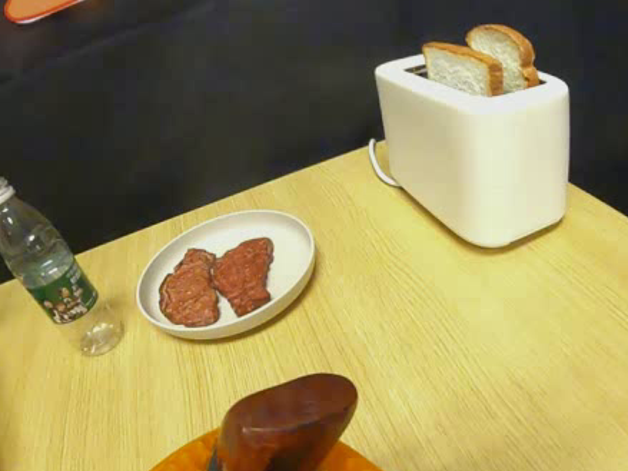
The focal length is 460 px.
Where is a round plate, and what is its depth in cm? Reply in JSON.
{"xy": [235, 226], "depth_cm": 56.3}
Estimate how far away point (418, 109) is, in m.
0.390
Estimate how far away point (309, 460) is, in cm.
9.3
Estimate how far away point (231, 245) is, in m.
0.544
